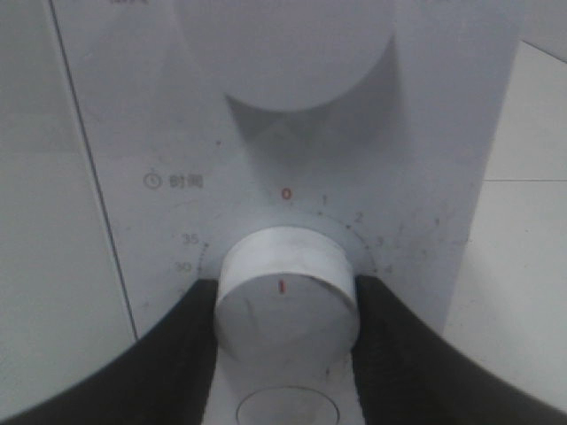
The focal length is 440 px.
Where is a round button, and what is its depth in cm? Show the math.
Position in the image: (288, 412)
Edges: (239, 405), (335, 405)
Size in the image = 335 - 239 = 96 px
Physical size ≈ 3.2 cm
Depth = focal length * physical size / size in the image = 440 * 3.2 / 96 = 14.7 cm
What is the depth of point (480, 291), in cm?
28.2
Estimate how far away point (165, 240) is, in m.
0.118
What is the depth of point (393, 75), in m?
0.094
